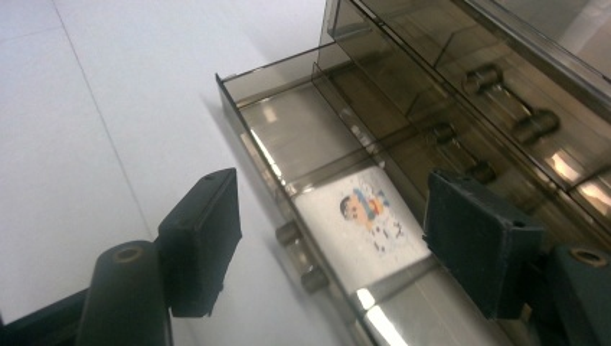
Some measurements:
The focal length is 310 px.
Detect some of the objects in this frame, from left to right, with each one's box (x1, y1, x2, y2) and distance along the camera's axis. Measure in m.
1. transparent plastic drawer organizer: [218, 0, 611, 345], 0.203 m
2. white card: [294, 167, 429, 293], 0.163 m

